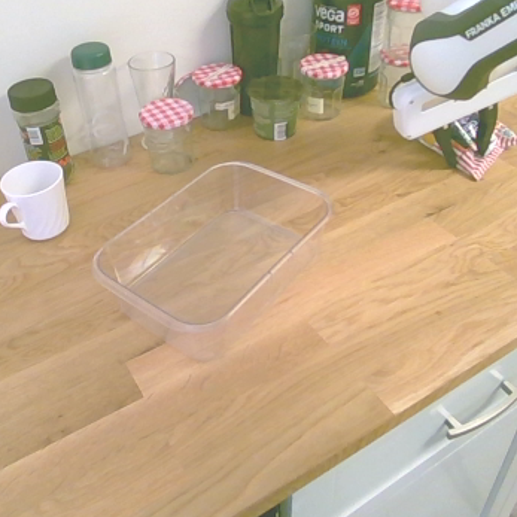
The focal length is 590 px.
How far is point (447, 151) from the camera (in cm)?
84.9
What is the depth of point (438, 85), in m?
0.621
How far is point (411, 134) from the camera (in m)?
0.805
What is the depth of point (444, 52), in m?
0.592
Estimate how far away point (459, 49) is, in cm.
57.8
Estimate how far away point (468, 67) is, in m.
0.582
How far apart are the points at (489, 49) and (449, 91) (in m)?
0.073
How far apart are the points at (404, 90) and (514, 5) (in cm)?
27.1
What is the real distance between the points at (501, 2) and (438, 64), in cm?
9.8
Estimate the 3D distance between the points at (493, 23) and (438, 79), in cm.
9.3
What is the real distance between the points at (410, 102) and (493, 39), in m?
0.231
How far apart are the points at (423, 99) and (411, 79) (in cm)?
3.1
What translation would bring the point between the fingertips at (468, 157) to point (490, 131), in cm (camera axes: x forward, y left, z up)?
-3.7, -1.6, 3.4
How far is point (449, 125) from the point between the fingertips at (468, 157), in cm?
9.1
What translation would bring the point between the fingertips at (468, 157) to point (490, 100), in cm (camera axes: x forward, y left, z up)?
-8.3, 0.6, 7.1
